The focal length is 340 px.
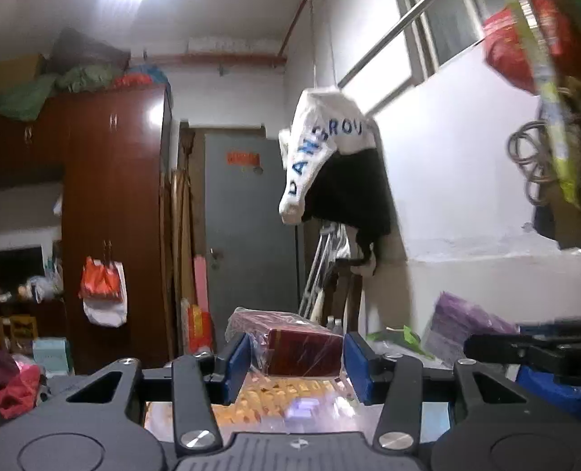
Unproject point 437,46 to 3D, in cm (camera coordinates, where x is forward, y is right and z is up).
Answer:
(112.2, 59.4, 79.1)

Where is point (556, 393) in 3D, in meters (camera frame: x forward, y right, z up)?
(0.461, 0.542, -0.307)

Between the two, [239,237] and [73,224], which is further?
[239,237]

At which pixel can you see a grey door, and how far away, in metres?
[247, 233], 2.727 metres

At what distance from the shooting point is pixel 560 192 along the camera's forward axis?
429 millimetres

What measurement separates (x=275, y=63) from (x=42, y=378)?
3.128m

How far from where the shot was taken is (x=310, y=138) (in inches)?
50.21

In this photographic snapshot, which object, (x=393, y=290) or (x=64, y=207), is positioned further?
(x=64, y=207)

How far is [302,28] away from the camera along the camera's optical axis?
2403 millimetres

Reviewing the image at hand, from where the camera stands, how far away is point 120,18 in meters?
2.294

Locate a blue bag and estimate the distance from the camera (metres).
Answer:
[566,394], 0.435 metres

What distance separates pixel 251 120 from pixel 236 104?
22.3 cm

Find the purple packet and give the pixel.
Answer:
(463,323)

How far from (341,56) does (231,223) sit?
1.540 metres

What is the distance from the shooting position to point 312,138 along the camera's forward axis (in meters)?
1.275

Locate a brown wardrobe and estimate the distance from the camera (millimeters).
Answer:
(112, 224), 2141 millimeters

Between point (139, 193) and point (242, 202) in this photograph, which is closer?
point (139, 193)

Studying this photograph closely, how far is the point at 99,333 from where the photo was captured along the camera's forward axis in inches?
80.21

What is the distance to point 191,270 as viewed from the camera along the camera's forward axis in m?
2.611

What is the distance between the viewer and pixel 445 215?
1.070m

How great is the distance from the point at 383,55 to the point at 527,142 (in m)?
1.058
